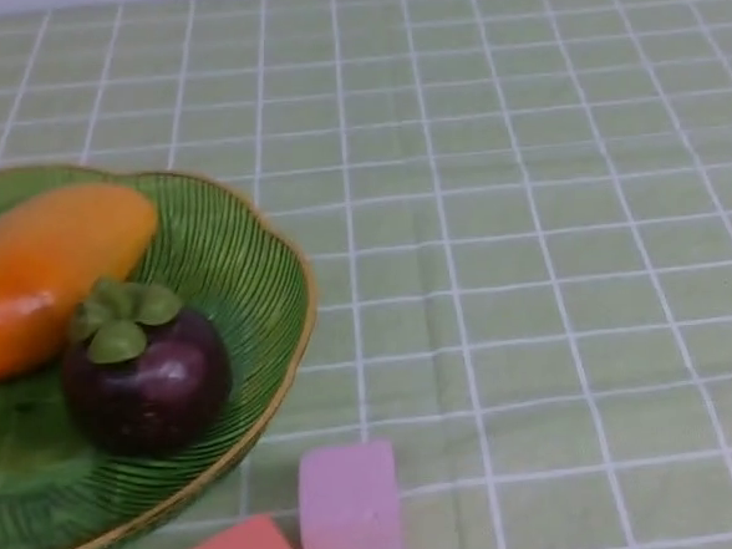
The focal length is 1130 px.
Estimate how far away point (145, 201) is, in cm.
55.1
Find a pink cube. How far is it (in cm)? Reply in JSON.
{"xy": [351, 512], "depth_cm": 39.7}
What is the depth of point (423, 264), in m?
0.56
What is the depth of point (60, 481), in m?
0.46
